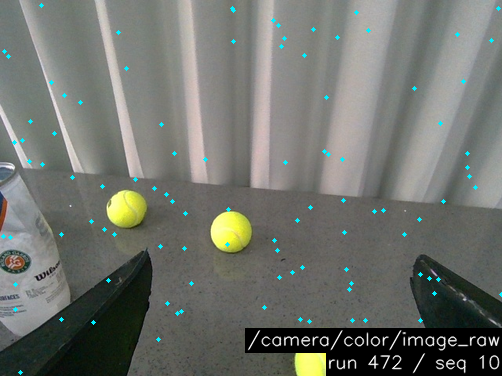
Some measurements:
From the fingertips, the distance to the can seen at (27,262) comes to 0.328 metres.
